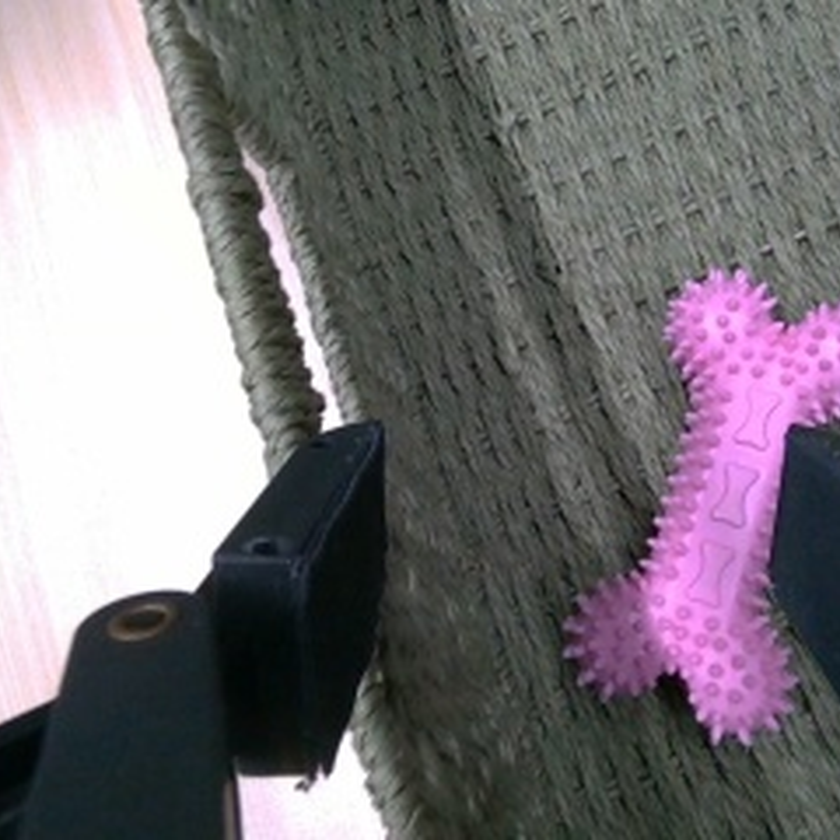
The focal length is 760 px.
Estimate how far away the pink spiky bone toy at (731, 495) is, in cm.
19.2
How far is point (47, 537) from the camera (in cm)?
25.7
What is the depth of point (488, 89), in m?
0.250
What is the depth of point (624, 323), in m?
0.229
